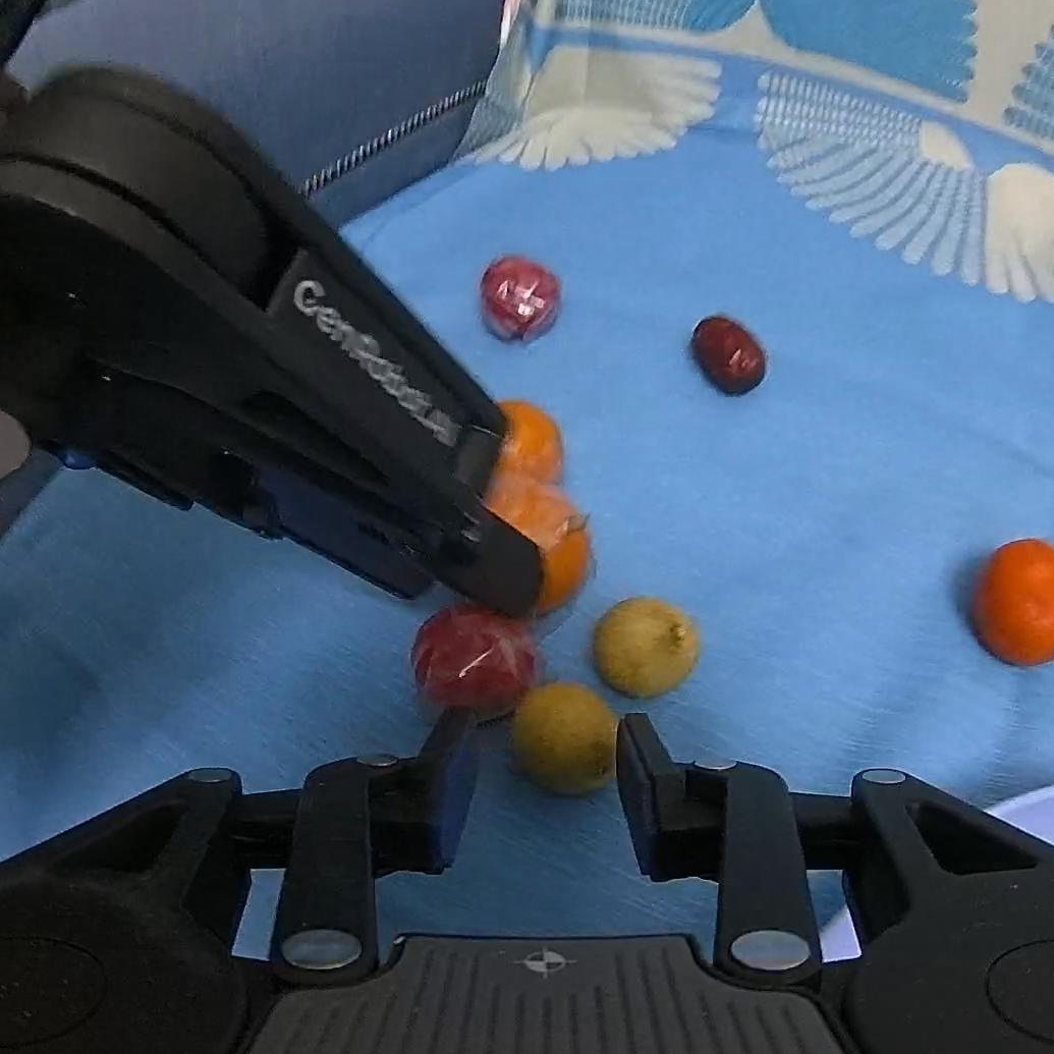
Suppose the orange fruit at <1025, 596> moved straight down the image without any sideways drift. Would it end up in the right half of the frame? Yes.
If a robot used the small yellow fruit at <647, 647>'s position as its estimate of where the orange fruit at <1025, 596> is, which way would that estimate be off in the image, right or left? Left.
